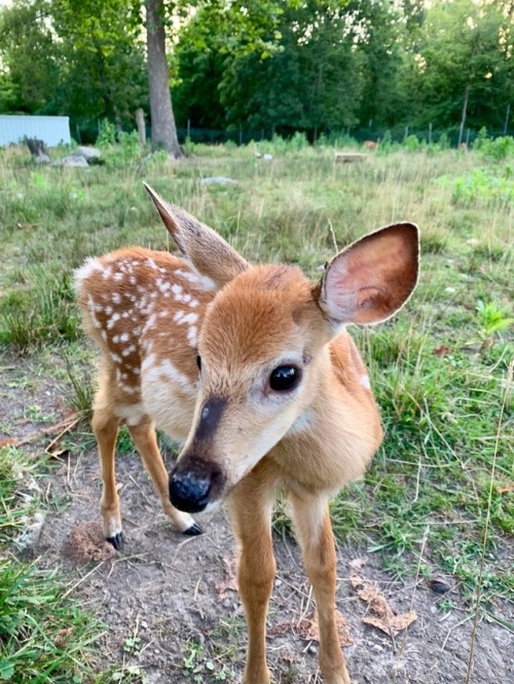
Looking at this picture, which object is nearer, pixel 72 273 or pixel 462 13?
pixel 72 273

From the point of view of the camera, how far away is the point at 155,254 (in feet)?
8.90

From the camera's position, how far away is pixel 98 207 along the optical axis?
680 centimetres

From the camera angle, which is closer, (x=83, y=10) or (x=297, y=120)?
(x=83, y=10)

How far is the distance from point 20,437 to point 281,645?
168cm

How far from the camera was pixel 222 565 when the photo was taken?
2.36m

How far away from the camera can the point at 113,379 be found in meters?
2.59

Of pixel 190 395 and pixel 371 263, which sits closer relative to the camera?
pixel 371 263

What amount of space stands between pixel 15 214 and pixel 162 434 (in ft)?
15.0

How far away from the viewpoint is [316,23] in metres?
35.9

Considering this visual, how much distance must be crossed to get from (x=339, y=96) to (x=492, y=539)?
3850cm

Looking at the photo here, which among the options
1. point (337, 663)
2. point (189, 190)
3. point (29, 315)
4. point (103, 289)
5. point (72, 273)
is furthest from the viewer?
point (189, 190)

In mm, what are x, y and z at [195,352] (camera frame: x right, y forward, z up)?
(-225, 2078, -40)

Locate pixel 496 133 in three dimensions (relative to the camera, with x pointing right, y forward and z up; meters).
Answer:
(13.57, 32.12, 11.87)

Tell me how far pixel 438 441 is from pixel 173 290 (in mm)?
1525

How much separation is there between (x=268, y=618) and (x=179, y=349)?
3.54 feet

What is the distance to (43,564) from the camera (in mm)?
2264

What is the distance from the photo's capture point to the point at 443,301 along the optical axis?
4234 mm

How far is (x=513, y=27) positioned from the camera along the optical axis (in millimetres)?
33969

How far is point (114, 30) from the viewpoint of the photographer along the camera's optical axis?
15.6 m

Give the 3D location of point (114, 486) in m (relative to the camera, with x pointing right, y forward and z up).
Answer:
(-0.63, 2.51, -0.64)

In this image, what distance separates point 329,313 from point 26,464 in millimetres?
1788

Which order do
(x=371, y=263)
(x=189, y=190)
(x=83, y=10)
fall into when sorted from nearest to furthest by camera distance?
(x=371, y=263) < (x=189, y=190) < (x=83, y=10)
